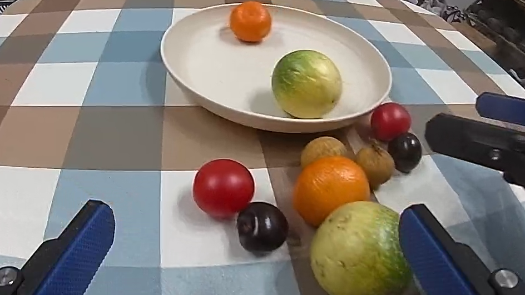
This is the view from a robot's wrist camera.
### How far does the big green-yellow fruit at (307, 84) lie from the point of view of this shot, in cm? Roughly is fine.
I'd estimate 25 centimetres.

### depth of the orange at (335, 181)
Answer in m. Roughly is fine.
Maybe 0.19 metres.

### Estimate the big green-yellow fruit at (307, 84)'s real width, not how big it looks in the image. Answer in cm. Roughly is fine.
About 5 centimetres.

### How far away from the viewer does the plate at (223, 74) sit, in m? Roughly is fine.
The depth is 0.33 metres.

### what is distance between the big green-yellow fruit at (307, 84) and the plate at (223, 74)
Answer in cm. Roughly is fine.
My estimate is 10 centimetres.

